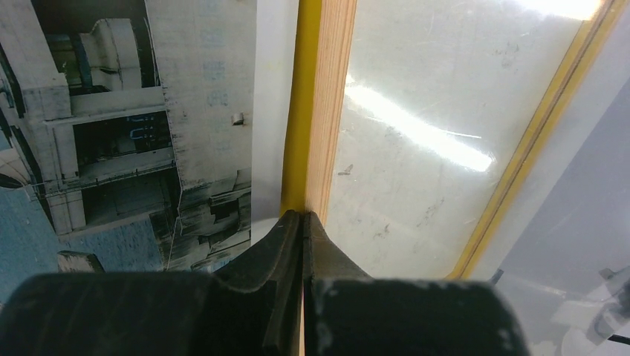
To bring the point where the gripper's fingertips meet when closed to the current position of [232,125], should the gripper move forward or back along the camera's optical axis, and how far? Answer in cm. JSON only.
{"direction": "back", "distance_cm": 3.3}

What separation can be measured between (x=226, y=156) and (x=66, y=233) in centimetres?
5.6

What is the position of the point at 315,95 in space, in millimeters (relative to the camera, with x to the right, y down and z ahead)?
(1, -34, 126)

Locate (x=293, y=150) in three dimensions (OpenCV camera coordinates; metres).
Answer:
(-0.009, -0.014, 0.140)

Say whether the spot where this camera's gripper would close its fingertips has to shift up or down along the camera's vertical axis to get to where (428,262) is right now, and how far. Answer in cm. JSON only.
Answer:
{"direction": "down", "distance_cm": 8.3}

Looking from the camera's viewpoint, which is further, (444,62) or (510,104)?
(510,104)

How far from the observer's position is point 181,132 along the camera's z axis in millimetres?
105

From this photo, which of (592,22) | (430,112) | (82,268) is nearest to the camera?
(82,268)

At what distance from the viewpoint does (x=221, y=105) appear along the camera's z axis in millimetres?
109

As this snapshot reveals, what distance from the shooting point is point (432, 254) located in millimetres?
386

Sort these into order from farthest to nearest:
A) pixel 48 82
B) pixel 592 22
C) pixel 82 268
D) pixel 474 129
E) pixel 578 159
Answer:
pixel 578 159
pixel 592 22
pixel 474 129
pixel 82 268
pixel 48 82

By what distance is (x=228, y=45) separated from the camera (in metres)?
0.100

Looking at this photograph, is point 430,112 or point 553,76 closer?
point 430,112

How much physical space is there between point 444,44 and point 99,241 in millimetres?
188

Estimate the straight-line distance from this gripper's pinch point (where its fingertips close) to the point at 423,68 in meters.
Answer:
0.108

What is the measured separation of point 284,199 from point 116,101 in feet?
0.271

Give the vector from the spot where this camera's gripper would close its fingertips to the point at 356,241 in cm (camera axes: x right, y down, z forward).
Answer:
(3.8, 2.7, 9.1)

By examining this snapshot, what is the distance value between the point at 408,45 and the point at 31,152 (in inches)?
6.13

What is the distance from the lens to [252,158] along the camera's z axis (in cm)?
12.9

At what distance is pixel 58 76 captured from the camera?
78 millimetres

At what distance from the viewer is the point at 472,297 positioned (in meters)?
0.032

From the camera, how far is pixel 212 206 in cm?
13.0

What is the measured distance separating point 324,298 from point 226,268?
0.054 meters

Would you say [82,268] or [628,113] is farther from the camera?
[628,113]

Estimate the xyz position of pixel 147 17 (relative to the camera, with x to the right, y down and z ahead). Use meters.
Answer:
(-0.043, -0.043, 0.083)

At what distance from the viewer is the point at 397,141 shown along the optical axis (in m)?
0.202

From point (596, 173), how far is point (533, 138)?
0.396 meters
